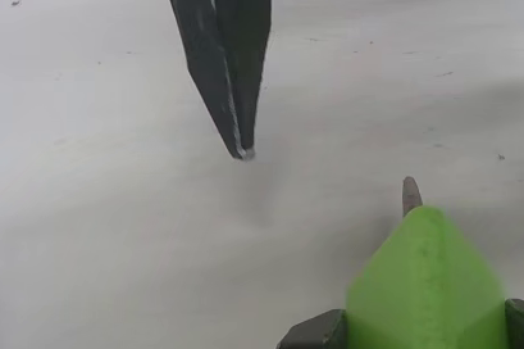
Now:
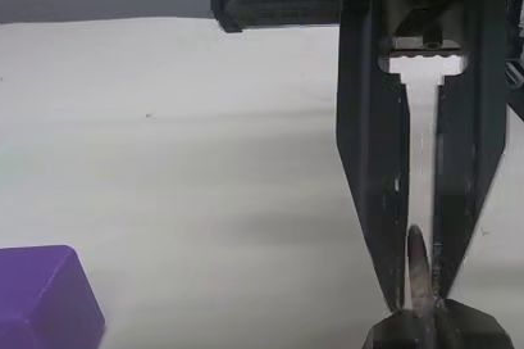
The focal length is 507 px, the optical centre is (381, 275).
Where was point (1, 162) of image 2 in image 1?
out of view
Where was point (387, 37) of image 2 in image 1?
out of view
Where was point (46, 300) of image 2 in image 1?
out of view
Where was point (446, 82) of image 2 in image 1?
out of view
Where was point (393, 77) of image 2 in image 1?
out of view
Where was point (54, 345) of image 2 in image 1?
out of view
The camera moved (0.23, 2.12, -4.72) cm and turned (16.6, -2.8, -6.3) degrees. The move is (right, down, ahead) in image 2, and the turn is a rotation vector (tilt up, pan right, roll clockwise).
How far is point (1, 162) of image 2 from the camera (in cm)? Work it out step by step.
Match in image 1: out of view, so can't triangulate
Depth: about 24.1 cm
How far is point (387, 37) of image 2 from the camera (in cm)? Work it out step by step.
Match in image 1: out of view, so can't triangulate
Depth: about 12.3 cm
